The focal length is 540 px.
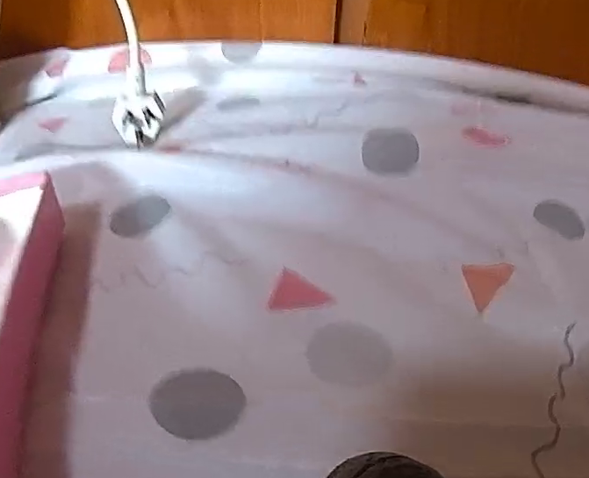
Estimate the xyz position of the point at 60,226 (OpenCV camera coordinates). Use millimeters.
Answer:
(-110, -10, 236)

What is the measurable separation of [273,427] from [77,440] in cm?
6.3

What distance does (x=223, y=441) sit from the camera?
0.151m

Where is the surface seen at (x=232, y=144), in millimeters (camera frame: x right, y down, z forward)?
(-36, -54, 302)

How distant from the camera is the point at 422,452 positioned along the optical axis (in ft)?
0.491

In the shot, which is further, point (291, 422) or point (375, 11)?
point (375, 11)

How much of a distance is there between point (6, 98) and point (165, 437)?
382mm

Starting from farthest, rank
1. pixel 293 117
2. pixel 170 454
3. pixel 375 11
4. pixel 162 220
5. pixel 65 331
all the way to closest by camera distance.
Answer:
pixel 375 11 → pixel 293 117 → pixel 162 220 → pixel 65 331 → pixel 170 454

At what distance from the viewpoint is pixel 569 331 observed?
0.648 ft

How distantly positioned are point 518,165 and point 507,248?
0.068 metres

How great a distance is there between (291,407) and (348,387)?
0.81 inches

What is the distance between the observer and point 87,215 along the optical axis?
0.255 meters

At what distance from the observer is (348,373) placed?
0.580 feet

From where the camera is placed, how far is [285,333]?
19.1 centimetres

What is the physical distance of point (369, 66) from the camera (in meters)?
0.405

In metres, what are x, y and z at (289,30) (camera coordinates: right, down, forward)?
(-0.010, -0.172, 0.421)

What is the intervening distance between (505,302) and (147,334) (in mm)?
142

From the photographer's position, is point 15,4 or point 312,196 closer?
point 312,196

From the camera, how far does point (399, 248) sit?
9.30 inches

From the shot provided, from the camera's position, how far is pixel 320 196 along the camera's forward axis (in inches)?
10.36

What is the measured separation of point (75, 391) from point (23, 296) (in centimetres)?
4.0

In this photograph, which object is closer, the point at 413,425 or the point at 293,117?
the point at 413,425

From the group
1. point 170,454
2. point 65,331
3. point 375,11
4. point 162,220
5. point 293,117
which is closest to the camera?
point 170,454
